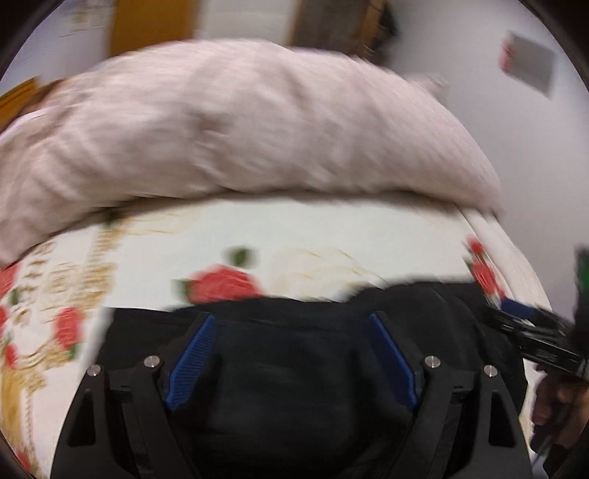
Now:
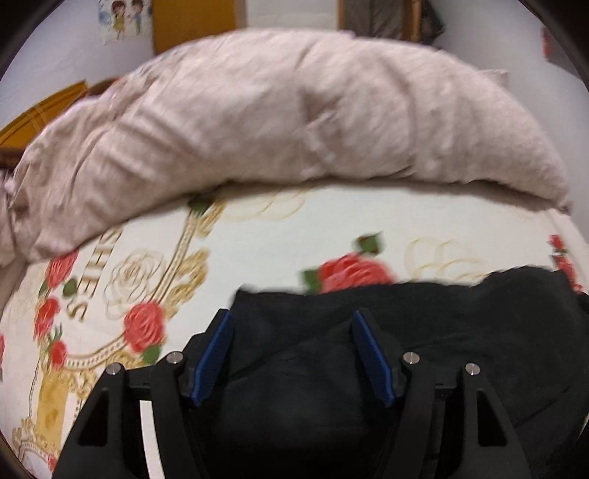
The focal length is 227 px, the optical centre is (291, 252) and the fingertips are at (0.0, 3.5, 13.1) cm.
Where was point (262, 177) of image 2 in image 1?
[162, 194]
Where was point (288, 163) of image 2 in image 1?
[183, 181]
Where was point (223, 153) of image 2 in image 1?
[126, 174]
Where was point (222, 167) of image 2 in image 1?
[127, 187]
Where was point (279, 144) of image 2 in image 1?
[173, 163]
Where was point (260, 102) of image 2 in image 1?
[156, 125]
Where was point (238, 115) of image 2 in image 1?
[137, 138]
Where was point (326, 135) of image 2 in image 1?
[216, 152]
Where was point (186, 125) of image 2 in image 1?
[96, 149]
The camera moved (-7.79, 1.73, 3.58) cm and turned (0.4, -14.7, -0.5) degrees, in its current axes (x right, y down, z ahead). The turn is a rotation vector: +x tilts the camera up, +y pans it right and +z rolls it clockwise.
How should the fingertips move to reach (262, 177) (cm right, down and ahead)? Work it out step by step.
Same point in image 1: (162, 194)
Lens distortion: too large to triangulate
Depth ≈ 31.3 cm
Right of the camera ≈ -4.2 cm
Down from the camera ≈ -10.8 cm
Offset = (right, down, depth) − fingertips = (-4.2, -10.8, 31.3) − (0.0, 3.5, 13.1) = (-4.2, -14.3, 18.2) cm
Is that point where the fingertips would close? no
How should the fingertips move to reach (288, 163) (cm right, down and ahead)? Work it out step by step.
Same point in image 1: (183, 181)
Lens distortion: too large to triangulate
Depth ≈ 30.0 cm
Right of the camera ≈ -0.5 cm
Down from the camera ≈ -12.4 cm
Offset = (right, down, depth) − fingertips = (-0.5, -12.4, 30.0) − (0.0, 3.5, 13.1) = (-0.5, -15.9, 16.9) cm
Is that point where the fingertips would close? no
